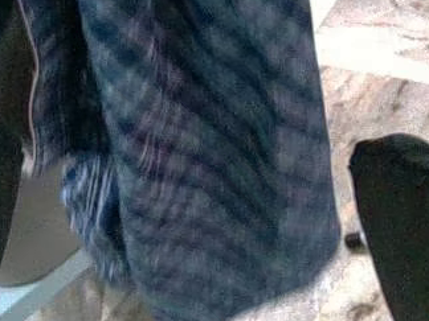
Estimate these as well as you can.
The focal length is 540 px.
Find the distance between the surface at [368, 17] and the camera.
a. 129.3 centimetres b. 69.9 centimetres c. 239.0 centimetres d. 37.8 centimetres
a
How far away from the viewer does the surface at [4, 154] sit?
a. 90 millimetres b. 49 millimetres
a
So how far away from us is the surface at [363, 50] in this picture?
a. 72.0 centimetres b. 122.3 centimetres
b
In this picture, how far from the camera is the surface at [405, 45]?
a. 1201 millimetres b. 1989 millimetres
a
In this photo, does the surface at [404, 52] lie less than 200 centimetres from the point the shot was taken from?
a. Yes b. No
a
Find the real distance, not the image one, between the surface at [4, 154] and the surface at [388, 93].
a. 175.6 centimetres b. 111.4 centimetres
b
